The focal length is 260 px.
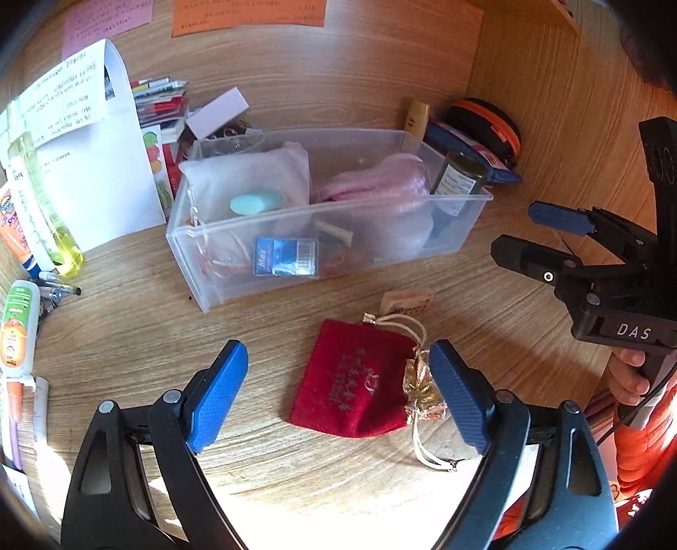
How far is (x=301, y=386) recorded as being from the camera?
14.7cm

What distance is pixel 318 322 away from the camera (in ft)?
0.608

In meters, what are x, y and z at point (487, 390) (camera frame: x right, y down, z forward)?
(0.049, 0.038, 0.069)

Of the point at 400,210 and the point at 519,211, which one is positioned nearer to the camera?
the point at 400,210

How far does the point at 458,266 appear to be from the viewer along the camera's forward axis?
0.790 feet

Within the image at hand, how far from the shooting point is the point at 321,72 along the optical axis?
0.299 metres

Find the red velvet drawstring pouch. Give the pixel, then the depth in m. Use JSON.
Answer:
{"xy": [353, 381], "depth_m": 0.147}

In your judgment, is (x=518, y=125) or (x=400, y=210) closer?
(x=400, y=210)

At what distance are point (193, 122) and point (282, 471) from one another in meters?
0.333

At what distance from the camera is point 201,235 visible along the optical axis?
132mm

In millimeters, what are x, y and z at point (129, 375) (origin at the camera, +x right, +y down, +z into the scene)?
(-152, 73, 132)

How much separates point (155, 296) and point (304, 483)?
0.595 feet

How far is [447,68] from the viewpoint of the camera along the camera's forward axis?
0.344 m

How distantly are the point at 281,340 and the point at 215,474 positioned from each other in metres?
0.103

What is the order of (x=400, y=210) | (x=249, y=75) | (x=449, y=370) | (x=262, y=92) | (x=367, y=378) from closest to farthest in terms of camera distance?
(x=449, y=370) → (x=367, y=378) → (x=400, y=210) → (x=249, y=75) → (x=262, y=92)

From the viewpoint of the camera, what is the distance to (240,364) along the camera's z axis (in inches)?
3.93

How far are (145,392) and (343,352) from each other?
14.3 centimetres

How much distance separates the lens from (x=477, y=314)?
202mm
